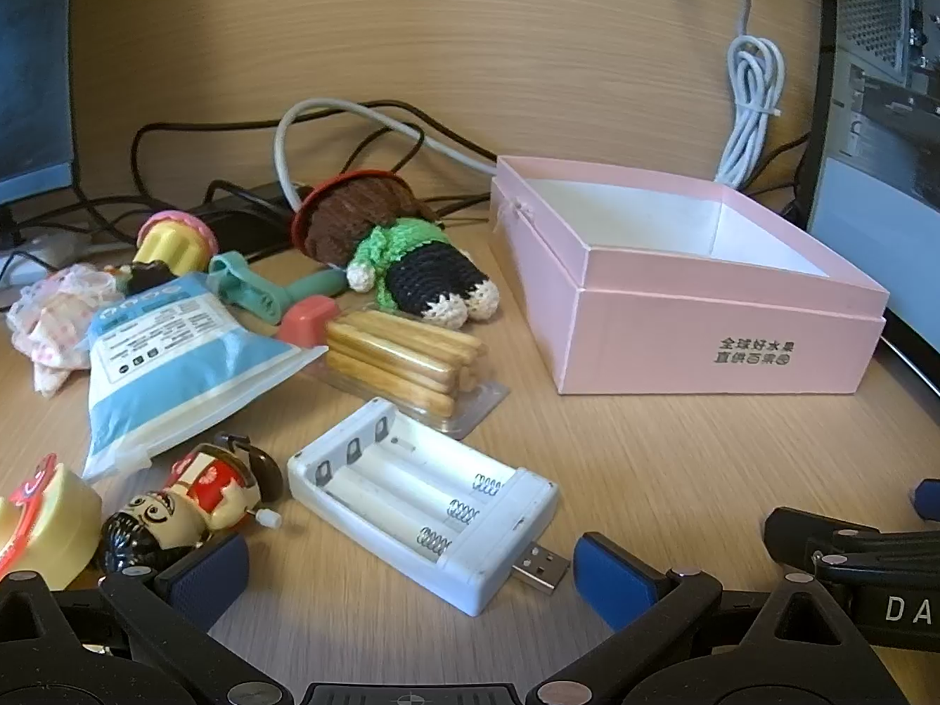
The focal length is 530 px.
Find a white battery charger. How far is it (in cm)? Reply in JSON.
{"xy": [429, 507], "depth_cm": 16.5}
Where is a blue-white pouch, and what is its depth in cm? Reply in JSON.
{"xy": [176, 366], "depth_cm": 17.7}
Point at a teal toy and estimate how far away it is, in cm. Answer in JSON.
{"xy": [253, 289], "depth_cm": 27.7}
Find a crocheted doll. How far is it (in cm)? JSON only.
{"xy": [408, 254], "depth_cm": 25.8}
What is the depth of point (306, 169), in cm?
39.1
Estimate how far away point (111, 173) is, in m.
0.374
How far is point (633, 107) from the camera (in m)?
0.357
